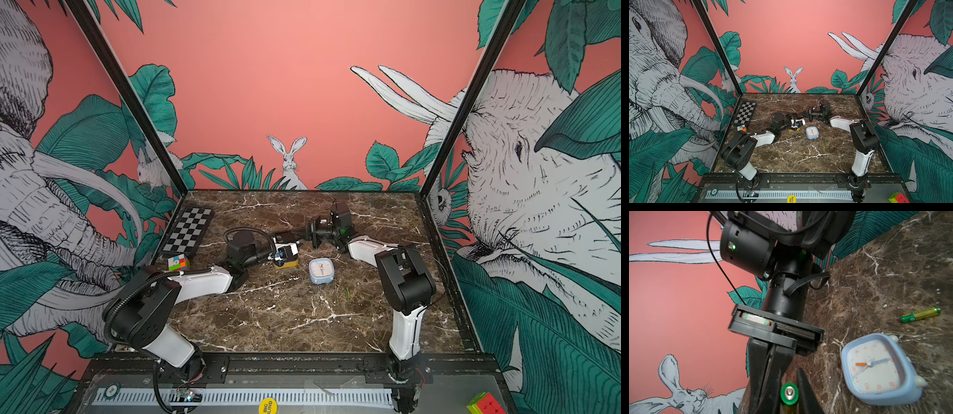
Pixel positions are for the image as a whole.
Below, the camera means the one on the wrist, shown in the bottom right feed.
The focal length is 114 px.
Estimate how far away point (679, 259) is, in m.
0.455
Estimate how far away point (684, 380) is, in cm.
36.7
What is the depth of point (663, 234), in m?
0.439
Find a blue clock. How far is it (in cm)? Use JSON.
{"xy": [878, 368], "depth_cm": 17.6}
